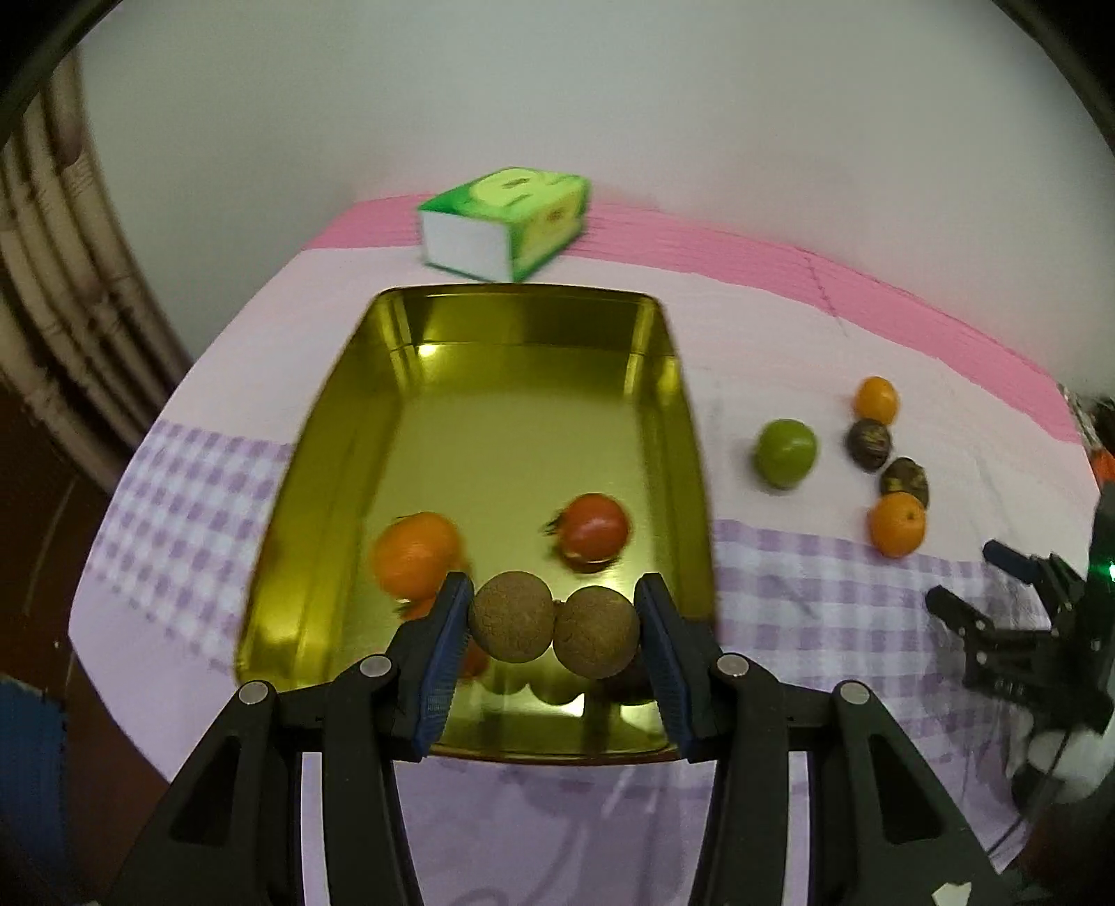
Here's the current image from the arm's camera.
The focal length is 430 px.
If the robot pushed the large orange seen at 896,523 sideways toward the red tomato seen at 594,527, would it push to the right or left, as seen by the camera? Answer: Left
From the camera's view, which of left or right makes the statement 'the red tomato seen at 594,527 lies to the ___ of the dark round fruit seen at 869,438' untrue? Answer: Right
